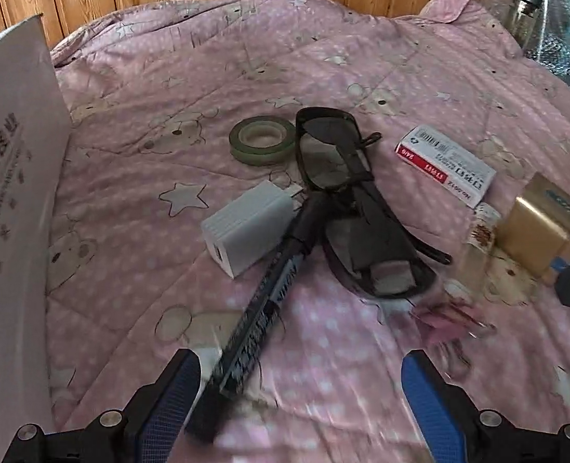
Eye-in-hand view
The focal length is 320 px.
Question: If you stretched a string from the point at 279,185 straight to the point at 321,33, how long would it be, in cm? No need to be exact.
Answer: Roughly 32 cm

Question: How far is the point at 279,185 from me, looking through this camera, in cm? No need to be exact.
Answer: Roughly 20 cm

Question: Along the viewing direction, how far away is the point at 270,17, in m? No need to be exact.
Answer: Roughly 0.38 m

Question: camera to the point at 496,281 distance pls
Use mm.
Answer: Roughly 160 mm

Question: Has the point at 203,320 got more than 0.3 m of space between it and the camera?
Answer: No

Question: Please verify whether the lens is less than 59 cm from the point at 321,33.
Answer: Yes

